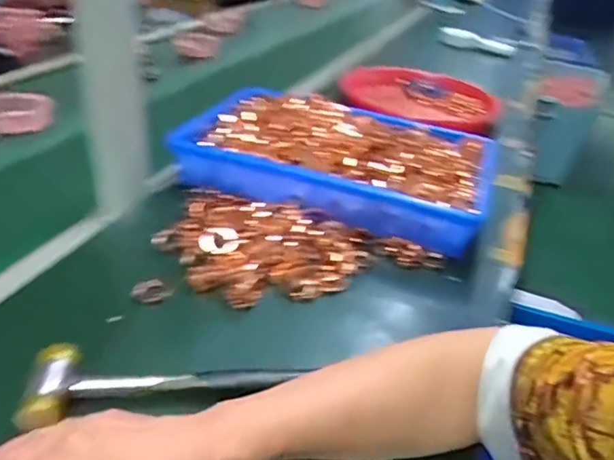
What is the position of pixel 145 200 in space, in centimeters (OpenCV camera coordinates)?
(-17.7, -3.2, 58.1)

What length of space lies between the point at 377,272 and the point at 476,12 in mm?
1531

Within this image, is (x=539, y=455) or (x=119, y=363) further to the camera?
(x=119, y=363)

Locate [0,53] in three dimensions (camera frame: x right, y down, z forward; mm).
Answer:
(-524, -301, 911)

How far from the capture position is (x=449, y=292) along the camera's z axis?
0.52 meters

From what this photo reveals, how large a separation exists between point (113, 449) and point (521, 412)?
230 millimetres

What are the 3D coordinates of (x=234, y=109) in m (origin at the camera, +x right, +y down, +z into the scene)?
(-0.095, -0.159, 0.699)

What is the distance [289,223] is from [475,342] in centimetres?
23.9

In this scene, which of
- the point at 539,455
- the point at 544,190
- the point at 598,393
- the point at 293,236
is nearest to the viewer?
the point at 598,393

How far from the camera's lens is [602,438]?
25.9 cm

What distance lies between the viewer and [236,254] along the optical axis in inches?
19.62

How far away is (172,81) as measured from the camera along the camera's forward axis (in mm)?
1048

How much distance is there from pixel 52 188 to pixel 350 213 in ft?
1.04

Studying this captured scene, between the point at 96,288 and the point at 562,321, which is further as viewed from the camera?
the point at 562,321

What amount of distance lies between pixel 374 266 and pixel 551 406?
10.70 inches

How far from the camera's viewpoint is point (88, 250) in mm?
581

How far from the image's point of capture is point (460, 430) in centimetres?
34.6

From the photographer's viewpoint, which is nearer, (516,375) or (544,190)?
(516,375)

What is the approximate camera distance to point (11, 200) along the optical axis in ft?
1.83

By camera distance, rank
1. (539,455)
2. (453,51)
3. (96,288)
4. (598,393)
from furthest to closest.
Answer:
(453,51), (96,288), (539,455), (598,393)

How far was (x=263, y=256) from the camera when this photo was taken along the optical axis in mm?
516

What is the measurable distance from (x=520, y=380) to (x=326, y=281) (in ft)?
0.73

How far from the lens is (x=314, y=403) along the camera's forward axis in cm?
32.3
